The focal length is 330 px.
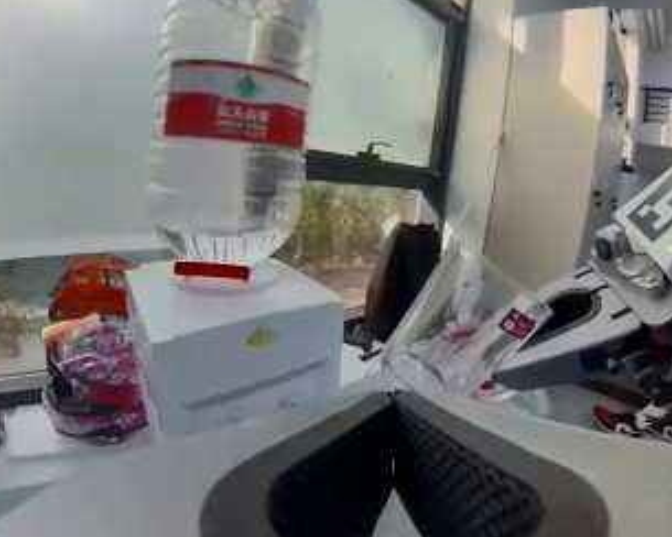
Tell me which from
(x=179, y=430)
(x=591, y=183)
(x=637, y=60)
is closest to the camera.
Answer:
(x=179, y=430)

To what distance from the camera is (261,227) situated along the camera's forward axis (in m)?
0.485

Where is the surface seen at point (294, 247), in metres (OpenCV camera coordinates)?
(-0.165, -0.080, 1.313)

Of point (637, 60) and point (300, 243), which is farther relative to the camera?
point (637, 60)

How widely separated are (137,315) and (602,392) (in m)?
2.132

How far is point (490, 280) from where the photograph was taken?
168 millimetres

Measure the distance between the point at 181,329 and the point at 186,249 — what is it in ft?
0.385

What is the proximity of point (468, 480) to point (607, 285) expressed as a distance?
0.209m

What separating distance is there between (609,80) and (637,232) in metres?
1.348

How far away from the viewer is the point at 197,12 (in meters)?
0.362

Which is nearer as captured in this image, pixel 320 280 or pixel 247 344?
pixel 247 344

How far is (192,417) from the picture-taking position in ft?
1.464

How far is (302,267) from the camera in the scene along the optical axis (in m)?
1.370

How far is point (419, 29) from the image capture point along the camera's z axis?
1217 millimetres

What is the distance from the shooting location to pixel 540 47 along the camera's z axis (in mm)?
1049

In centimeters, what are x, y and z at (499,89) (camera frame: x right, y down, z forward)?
(72.3, -80.7, 123.5)

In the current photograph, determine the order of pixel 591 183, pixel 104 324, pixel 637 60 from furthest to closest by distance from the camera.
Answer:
pixel 637 60, pixel 591 183, pixel 104 324

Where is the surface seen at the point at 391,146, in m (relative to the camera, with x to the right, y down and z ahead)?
(0.230, -0.528, 1.351)

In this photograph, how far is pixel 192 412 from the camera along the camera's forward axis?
444 mm

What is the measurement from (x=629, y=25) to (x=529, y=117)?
22.223 ft

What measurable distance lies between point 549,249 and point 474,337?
1.272 metres

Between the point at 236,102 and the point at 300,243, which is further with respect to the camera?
the point at 300,243

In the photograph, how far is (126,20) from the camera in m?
0.697
